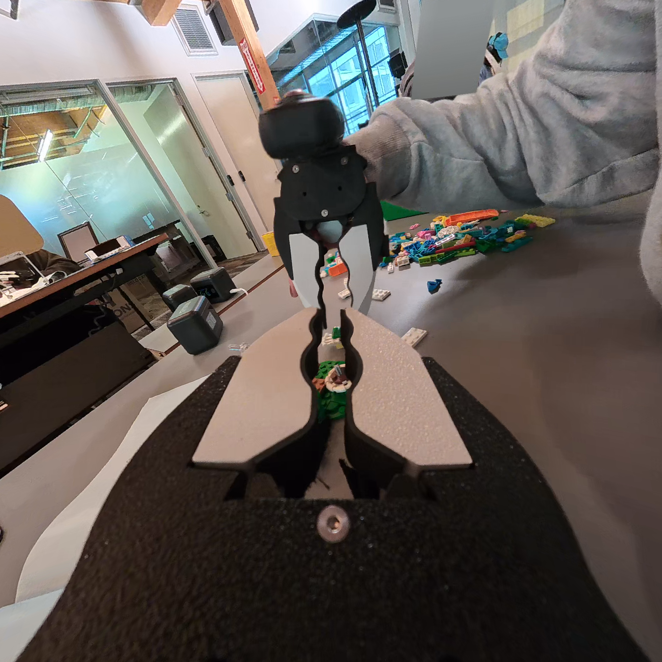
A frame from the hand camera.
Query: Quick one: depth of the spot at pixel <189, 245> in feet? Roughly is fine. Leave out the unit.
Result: 15
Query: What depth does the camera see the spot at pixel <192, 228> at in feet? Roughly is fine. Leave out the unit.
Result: 12
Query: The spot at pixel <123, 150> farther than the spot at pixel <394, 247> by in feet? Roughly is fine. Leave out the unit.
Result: 9
